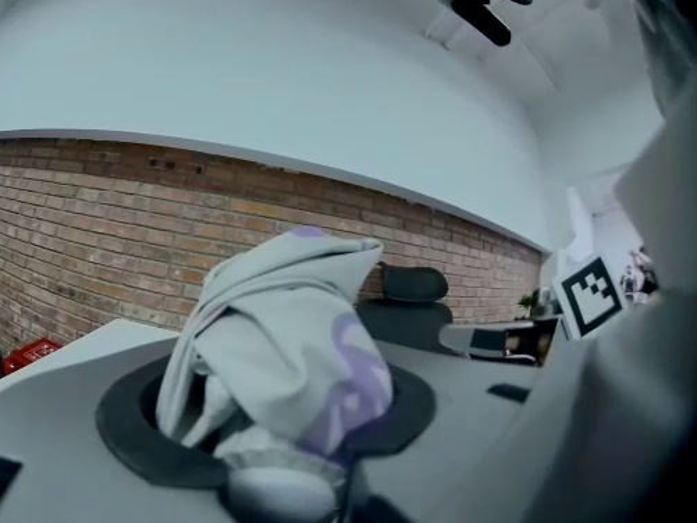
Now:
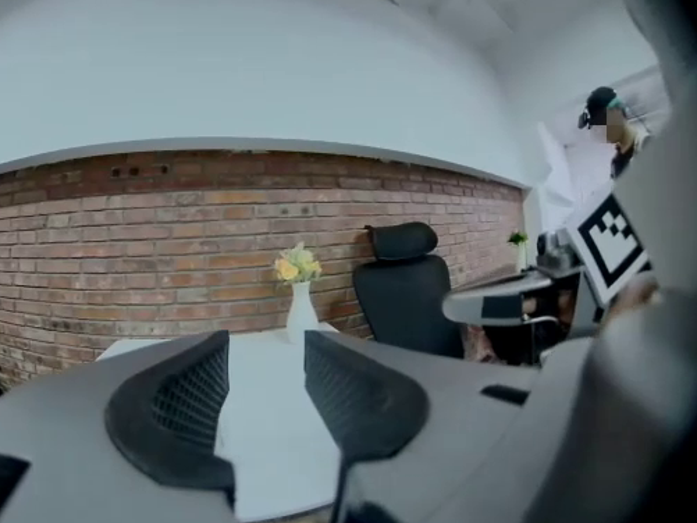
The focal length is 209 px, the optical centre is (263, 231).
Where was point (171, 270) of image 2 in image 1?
[184, 265]
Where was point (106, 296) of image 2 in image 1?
[116, 275]
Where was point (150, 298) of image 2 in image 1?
[158, 286]
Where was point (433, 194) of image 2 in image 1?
[452, 243]
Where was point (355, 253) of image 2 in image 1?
[364, 287]
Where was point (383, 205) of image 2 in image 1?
[401, 245]
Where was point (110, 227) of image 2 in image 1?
[136, 211]
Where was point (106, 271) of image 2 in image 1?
[122, 252]
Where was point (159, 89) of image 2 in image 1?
[209, 94]
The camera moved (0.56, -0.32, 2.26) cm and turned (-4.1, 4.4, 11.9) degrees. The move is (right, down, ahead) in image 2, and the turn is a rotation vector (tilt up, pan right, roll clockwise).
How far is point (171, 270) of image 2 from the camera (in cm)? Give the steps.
Same point in image 1: (184, 265)
Lens distortion: small
With the camera's turn undone = (184, 265) rotated by (4.1, -4.4, -11.9) degrees = (174, 268)
Parallax in x = 174 - 171 = 3 px, too small to triangulate
Estimated depth ≈ 70.0 cm
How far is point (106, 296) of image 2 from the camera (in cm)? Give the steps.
Same point in image 1: (116, 275)
Lens distortion: too large to triangulate
Estimated depth ≈ 64.9 cm
